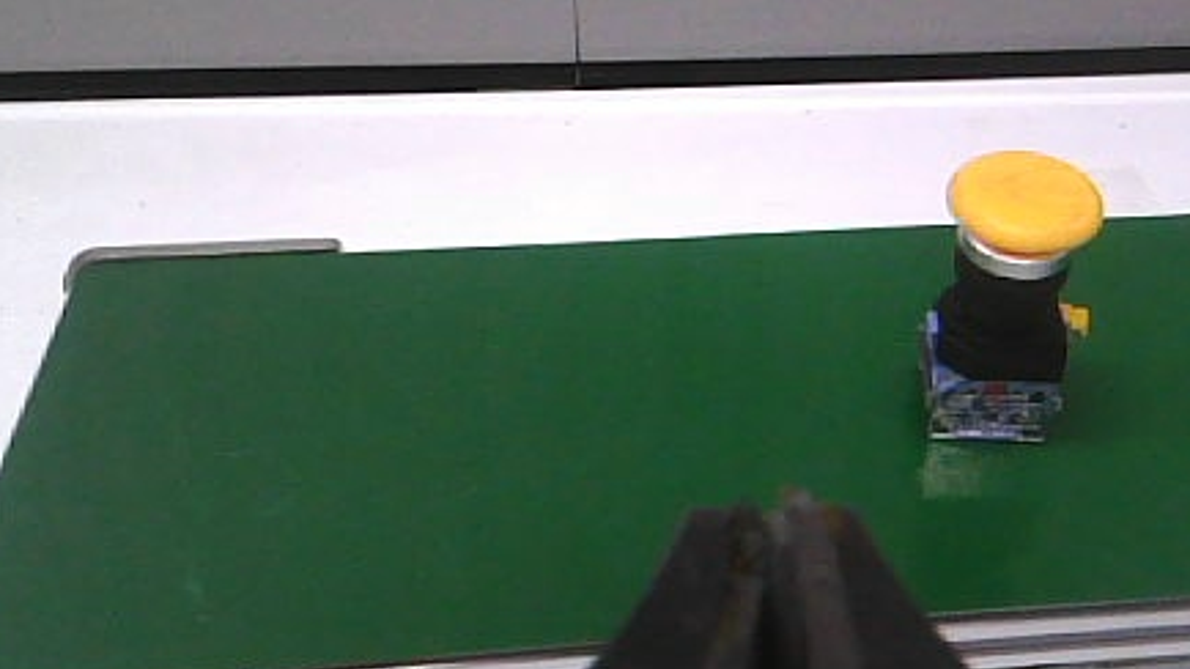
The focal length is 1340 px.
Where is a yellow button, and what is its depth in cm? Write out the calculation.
Location: (1026, 204)
Endpoints: (950, 204), (1100, 204)
Span in pixels = 1100 - 950 = 150 px
True span ~ 3.5 cm
Distance = focal length * true span / span in pixels = 1340 * 3.5 / 150 = 31.3 cm
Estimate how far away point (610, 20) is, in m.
0.60
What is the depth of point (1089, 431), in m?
0.37
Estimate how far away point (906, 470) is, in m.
0.35
